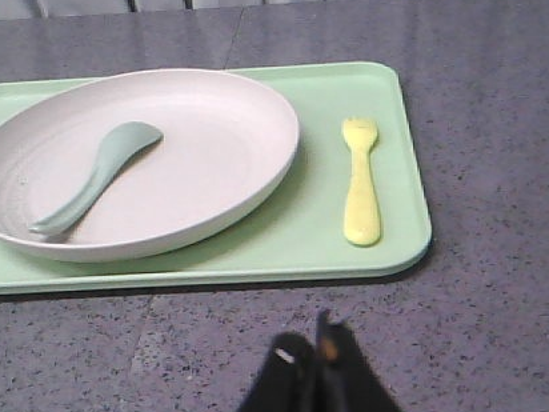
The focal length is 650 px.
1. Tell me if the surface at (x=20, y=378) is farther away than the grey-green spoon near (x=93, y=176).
No
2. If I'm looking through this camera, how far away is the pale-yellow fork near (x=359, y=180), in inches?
16.9 inches
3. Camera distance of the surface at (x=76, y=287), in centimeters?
37.8 centimeters
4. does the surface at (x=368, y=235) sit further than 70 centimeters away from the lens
No
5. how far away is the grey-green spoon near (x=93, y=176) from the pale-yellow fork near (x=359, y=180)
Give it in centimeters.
18.3 centimeters
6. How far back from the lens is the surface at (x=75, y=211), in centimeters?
42.8 centimeters
